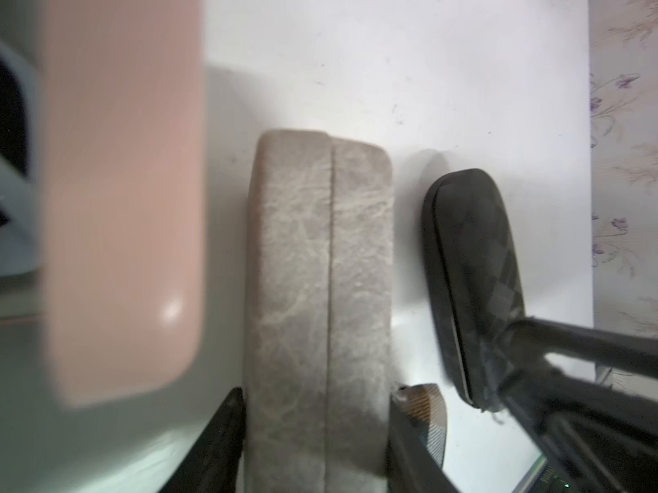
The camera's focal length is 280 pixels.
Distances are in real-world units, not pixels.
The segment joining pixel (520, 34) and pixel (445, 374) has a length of 32 centimetres.
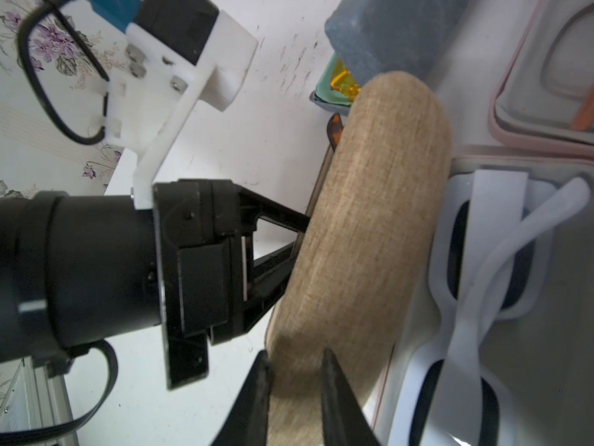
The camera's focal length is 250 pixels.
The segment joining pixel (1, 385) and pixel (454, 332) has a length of 70 centimetres.
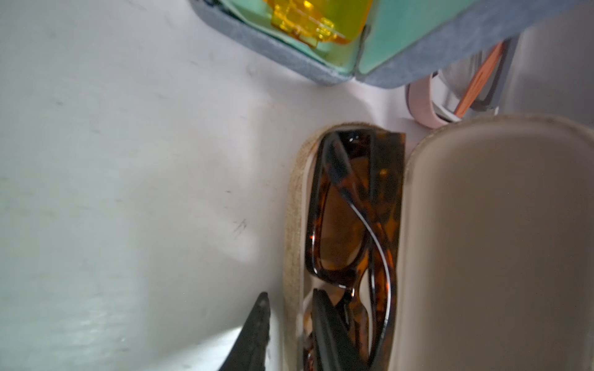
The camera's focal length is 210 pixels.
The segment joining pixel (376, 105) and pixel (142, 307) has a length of 14 centimetres.
